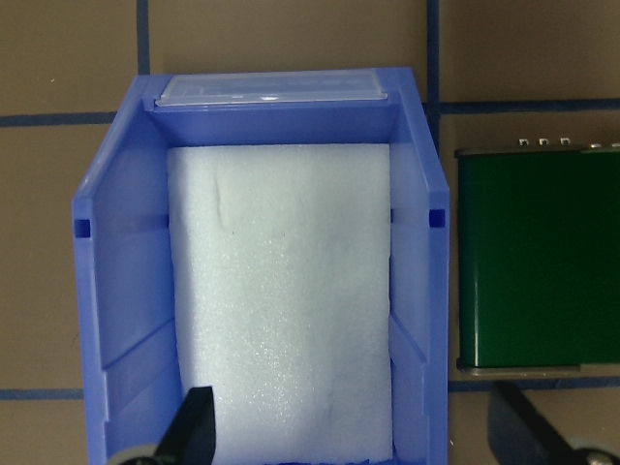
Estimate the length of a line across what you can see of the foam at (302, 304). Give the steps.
Physical span ≈ 16.6 cm
Edges: (176, 306), (388, 303)
Span in pixels = √((388 − 176)² + (306 − 303)²) = 212 px
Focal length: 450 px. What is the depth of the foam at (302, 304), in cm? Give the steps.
Depth = focal length × physical span ÷ span in pixels = 450 × 16.6 ÷ 212 = 35.2 cm
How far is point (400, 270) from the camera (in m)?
0.316
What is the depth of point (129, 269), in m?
0.286
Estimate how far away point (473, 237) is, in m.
0.308
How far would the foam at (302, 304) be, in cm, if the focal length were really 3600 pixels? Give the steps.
Depth = focal length × physical span ÷ span in pixels = 3600 × 16.6 ÷ 212 = 281.9 cm
